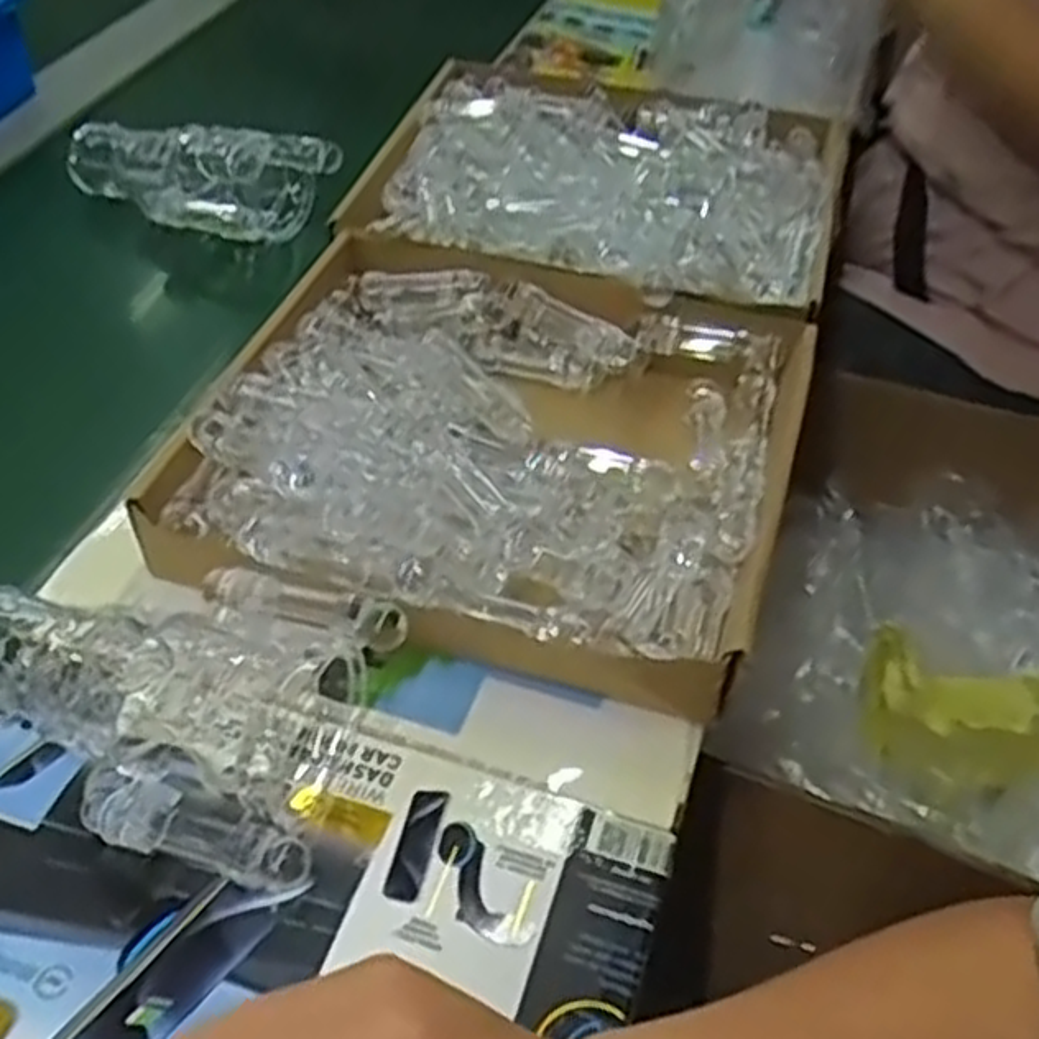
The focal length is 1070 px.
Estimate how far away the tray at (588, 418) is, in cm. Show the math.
Edge pixels: (137, 479), (751, 645)
Real size ≈ 35.4 cm
Size in pixels = √((751 - 137)² + (645 - 479)²) = 636 px
Depth = focal length · real size / size in pixels = 1070 · 35.4 / 636 = 59.6 cm
